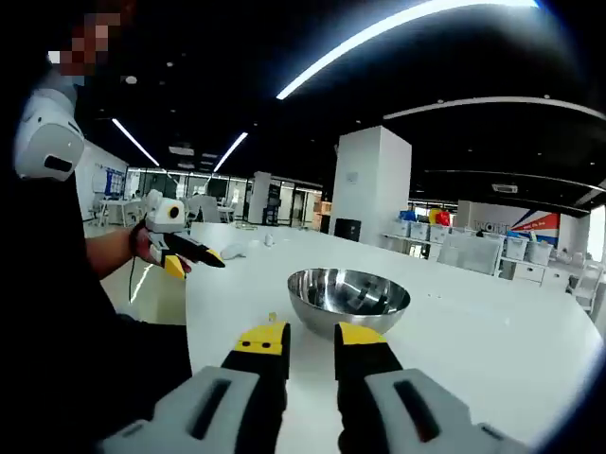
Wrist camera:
### Looking at this photo, what's the depth of point (327, 73)?
about 210 cm

### Looking at this photo, what's the depth of point (368, 183)?
about 314 cm

### Looking at this photo, what's the depth of point (426, 108)?
about 230 cm

### Looking at this photo, what's the depth of point (377, 328)?
about 23 cm

